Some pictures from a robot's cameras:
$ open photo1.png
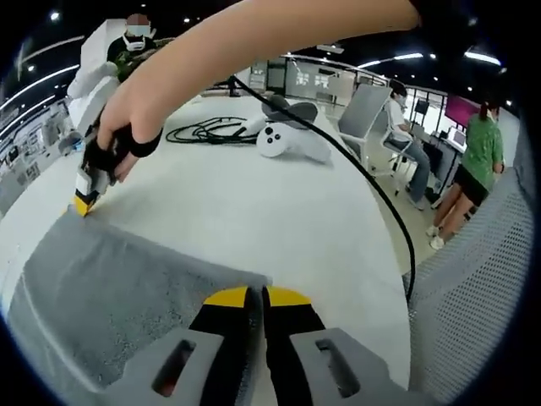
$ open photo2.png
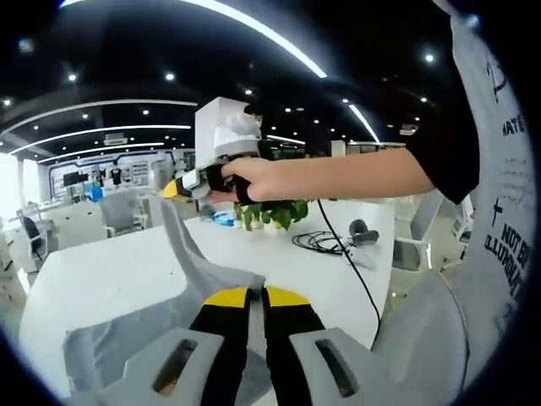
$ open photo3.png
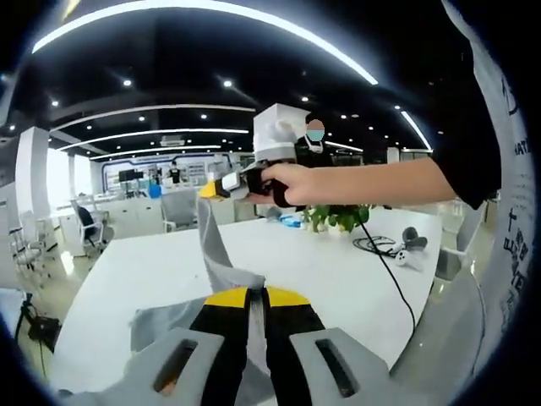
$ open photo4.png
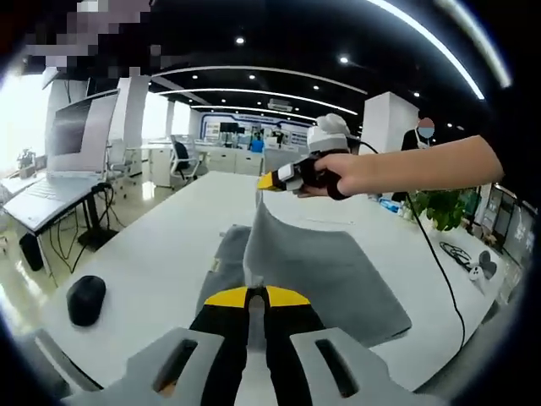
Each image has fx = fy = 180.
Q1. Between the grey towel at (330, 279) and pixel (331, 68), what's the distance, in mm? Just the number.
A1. 3990

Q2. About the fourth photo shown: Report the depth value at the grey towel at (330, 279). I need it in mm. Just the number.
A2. 313

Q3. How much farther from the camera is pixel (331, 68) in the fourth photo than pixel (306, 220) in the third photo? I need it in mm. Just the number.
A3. 1695

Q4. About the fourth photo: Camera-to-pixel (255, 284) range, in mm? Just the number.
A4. 119

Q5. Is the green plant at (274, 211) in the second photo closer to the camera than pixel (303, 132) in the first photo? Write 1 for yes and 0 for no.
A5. 0

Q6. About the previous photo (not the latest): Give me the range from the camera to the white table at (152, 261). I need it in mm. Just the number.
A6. 636

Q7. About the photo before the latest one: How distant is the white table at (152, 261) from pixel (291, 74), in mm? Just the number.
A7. 3450

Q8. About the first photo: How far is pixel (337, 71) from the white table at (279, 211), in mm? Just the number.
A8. 6487

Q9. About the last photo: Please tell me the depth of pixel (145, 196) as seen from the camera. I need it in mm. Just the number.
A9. 2519

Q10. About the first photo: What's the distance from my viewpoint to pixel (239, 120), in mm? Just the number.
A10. 520

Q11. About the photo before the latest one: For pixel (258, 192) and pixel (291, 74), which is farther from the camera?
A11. pixel (291, 74)

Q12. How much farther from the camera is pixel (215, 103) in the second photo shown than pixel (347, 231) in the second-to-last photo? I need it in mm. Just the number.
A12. 2359

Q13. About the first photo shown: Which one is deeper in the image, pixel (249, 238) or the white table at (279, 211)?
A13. white table at (279, 211)

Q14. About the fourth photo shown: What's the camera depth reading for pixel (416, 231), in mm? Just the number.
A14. 624

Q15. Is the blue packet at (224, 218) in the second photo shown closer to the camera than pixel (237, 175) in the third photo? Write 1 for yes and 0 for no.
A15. 0

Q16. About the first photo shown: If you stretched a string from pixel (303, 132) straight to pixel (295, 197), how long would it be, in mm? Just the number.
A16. 143

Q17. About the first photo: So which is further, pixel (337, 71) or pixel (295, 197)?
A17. pixel (337, 71)

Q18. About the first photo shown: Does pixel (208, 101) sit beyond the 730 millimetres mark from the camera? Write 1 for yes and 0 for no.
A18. 1

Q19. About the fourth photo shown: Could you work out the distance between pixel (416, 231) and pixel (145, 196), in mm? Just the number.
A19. 3320

